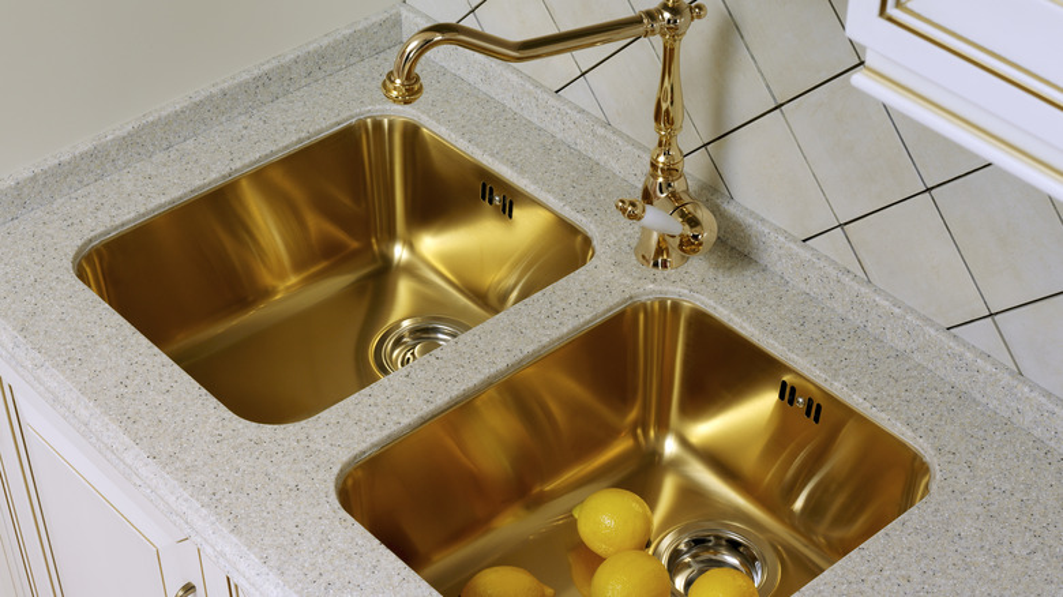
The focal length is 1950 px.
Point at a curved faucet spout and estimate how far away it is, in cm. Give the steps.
Position in the image: (502, 49)
Endpoints: (384, 77), (654, 22)
Apparent span = sqrt((654 - 384)^2 + (77 - 22)^2) = 276 px
Real span ≈ 24.3 cm
Distance from the camera = focal length * real span / apparent span = 1950 * 24.3 / 276 = 171.7 cm
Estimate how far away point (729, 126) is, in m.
1.90
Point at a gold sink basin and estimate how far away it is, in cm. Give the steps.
Position in the image: (330, 265)
Endpoints: (117, 310), (563, 220)
Apparent span = sqrt((563 - 117)^2 + (310 - 220)^2) = 455 px
Real span ≈ 48.8 cm
Distance from the camera = focal length * real span / apparent span = 1950 * 48.8 / 455 = 209.1 cm
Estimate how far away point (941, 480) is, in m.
1.70
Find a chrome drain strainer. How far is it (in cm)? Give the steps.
Position in the image: (412, 341)
Endpoints: (374, 357), (461, 322)
Apparent span = sqrt((461 - 374)^2 + (357 - 322)^2) = 94 px
Real span ≈ 10.2 cm
Distance from the camera = focal length * real span / apparent span = 1950 * 10.2 / 94 = 211.6 cm
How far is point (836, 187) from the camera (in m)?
1.83
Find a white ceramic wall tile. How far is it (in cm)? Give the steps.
Position in the image: (852, 149)
Endpoints: (811, 93), (891, 202)
Apparent span = sqrt((891 - 811)^2 + (202 - 93)^2) = 135 px
Real span ≈ 12.5 cm
Distance from the camera = focal length * real span / apparent span = 1950 * 12.5 / 135 = 180.6 cm
